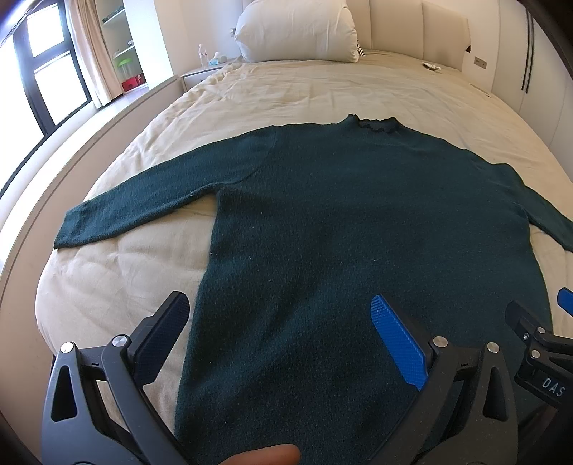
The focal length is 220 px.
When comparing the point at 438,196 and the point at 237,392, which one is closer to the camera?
the point at 237,392

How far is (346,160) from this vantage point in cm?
35.0

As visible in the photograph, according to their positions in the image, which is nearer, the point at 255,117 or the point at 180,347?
the point at 180,347

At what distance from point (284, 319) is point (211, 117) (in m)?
0.589

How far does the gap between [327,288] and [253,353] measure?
9.7 centimetres

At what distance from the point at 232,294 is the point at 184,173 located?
254 millimetres

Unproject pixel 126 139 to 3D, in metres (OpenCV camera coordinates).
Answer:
(-1.102, -0.685, 1.206)

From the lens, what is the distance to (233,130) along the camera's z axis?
49.4 centimetres

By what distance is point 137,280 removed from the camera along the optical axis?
0.251 m

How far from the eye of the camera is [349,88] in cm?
65.3

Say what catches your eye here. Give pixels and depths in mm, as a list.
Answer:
- dark green knitted sweater [358, 233]: 255 mm
- beige bed sheet [340, 86]: 673 mm

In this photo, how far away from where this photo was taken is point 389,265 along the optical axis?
0.223 meters

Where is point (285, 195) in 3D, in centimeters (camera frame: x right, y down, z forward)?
(0.8, -5.5, 31.0)

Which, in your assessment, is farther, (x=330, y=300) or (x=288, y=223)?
(x=288, y=223)

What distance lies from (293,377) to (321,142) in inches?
14.81

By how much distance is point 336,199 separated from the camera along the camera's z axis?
29.5cm

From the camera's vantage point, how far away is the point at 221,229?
0.278 metres

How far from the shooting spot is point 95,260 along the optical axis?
281 mm
